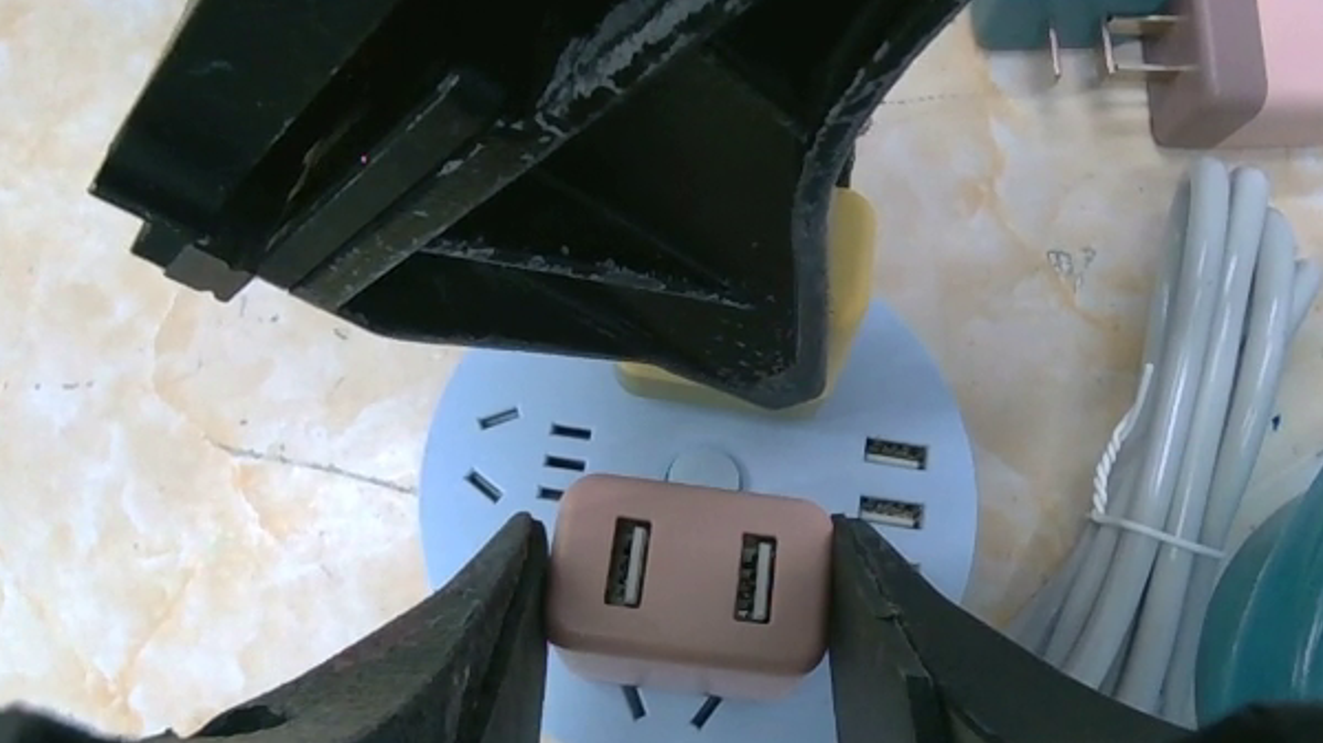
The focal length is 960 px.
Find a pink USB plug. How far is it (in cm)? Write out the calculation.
Position in the image: (691, 565)
Opposite edges: (678, 690), (701, 488)
Size in pixels = √((701 - 678)² + (690 - 488)²) = 203 px
True size ≈ 2.8 cm
Depth = focal length · true size / size in pixels = 960 · 2.8 / 203 = 13.2 cm
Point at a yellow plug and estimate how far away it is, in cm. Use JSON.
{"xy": [854, 223], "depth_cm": 15.3}
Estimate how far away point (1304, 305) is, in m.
0.197
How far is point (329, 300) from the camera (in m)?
0.108
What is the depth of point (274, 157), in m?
0.090
